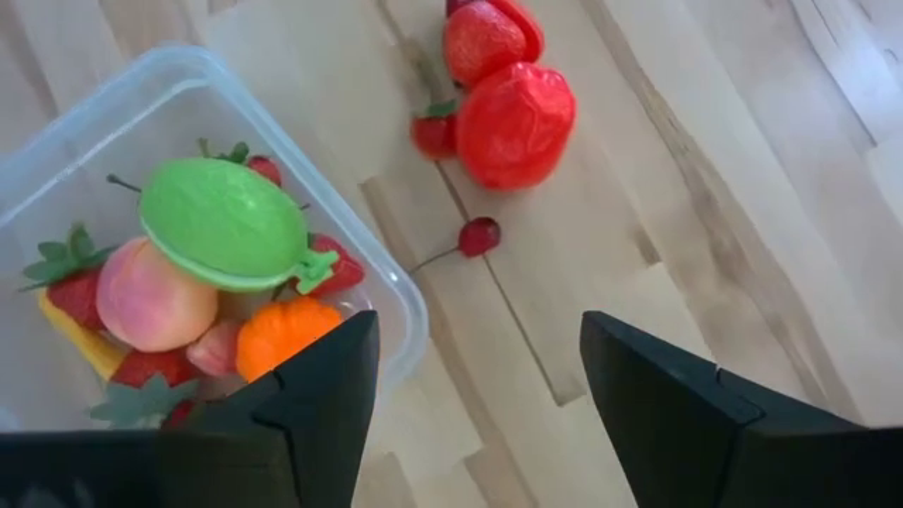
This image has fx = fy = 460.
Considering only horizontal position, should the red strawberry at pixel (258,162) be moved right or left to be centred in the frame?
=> right
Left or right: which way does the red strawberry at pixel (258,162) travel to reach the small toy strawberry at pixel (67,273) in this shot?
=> left
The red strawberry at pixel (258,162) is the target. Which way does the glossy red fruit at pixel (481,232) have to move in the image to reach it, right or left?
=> left
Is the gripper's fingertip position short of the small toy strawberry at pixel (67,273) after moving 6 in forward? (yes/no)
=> no
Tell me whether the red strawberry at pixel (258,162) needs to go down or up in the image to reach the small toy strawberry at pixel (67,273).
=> down
